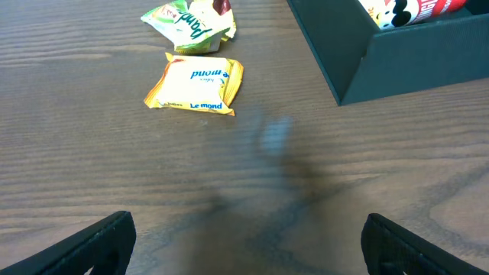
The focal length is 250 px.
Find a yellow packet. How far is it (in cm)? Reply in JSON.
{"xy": [197, 86], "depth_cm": 21.6}
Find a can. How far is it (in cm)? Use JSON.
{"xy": [394, 14], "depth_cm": 22.1}
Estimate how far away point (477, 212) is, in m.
0.178
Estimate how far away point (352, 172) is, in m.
0.197
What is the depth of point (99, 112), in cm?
23.6
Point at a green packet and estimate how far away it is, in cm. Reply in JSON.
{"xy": [194, 31], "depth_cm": 23.7}
